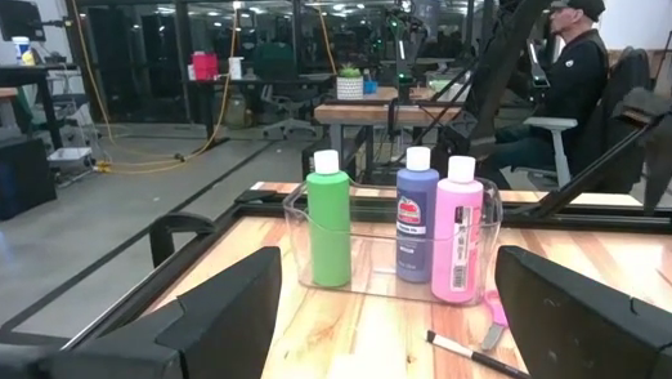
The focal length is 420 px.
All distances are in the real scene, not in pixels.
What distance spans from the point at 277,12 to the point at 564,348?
4861mm

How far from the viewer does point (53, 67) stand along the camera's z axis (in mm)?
3523

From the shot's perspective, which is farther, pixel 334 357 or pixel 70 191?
pixel 70 191

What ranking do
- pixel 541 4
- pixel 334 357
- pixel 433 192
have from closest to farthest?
pixel 334 357
pixel 433 192
pixel 541 4

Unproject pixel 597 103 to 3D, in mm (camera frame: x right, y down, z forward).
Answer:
(1131, -370, 1729)

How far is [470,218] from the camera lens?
1.428 ft

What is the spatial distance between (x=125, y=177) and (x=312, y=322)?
380.2cm

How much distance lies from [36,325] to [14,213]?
5.211 feet

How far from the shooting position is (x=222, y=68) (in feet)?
13.333

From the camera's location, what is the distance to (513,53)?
0.546m

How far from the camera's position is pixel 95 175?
3.794 meters

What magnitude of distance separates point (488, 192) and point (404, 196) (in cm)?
12.1

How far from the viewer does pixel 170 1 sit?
4.632 m

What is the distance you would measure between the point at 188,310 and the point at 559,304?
0.068 m

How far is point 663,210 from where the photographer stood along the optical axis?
2.119ft

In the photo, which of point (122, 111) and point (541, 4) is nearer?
point (541, 4)

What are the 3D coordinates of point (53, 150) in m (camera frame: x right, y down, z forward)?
(-2.435, -0.339, 3.707)

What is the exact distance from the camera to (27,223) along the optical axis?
285.3 cm

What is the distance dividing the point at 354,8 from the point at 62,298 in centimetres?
368.5

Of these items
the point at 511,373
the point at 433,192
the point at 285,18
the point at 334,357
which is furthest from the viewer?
the point at 285,18

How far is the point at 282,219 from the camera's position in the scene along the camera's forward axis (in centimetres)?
72.3

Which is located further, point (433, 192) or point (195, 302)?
point (433, 192)

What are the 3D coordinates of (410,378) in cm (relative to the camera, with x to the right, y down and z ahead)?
(6.7, 17.0, 37.0)
